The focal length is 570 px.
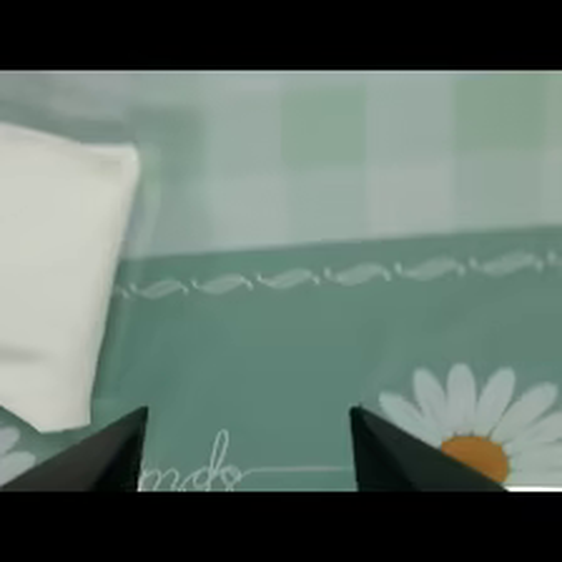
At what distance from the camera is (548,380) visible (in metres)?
0.290

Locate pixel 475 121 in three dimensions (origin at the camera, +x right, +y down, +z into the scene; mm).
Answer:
(108, -89, 270)

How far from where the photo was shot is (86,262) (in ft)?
1.069

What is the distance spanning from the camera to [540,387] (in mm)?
292

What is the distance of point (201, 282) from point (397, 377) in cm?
11.7

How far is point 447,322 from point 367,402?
6.0 cm

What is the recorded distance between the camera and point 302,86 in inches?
11.11

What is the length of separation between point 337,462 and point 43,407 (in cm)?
17.9

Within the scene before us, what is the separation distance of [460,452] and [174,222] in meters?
0.197

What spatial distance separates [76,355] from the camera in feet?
1.111

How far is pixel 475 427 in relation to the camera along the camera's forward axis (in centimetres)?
30.2

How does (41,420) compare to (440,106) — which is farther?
(41,420)

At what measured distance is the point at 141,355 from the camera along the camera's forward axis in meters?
0.334

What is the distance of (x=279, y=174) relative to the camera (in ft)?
0.961

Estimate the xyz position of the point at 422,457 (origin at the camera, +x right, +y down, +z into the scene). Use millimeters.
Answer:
(47, 38, 151)

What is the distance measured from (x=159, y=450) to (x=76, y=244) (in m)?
0.130

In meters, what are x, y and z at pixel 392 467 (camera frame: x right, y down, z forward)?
(0.041, 0.043, 0.158)

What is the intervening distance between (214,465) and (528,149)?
235mm

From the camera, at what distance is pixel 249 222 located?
30.1cm
